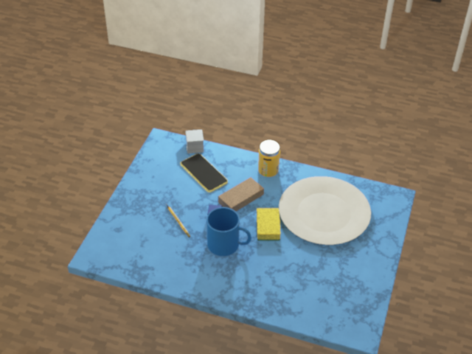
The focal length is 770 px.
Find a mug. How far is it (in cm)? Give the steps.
Position in the image: (224, 239)
Edge pixels: (210, 212), (235, 250)
Size in pixels = √((235 - 210)² + (250 - 212)²) = 45 px
Real size ≈ 12.6 cm
Distance = focal length × real size / size in pixels = 770 × 12.6 / 45 = 215.6 cm
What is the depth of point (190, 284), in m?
2.049
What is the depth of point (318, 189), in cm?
229.2
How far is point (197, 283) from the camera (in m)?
2.051
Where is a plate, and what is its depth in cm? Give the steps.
Position in the image: (324, 210)
Edge pixels: (279, 210), (369, 210)
Size in pixels = 369 - 279 = 90 px
Real size ≈ 26.1 cm
Distance = focal length × real size / size in pixels = 770 × 26.1 / 90 = 223.3 cm
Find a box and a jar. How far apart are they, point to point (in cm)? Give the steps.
Box: at (241, 195), depth ≈ 224.2 cm
Jar: at (268, 158), depth ≈ 227.4 cm
Difference in the image plane ≈ 13.4 cm
Depth difference = 227.4 - 224.2 = 3.2 cm
Distance = √(difference in the image plane² + depth difference²) = √(13.4² + 3.2²) = 13.8 cm
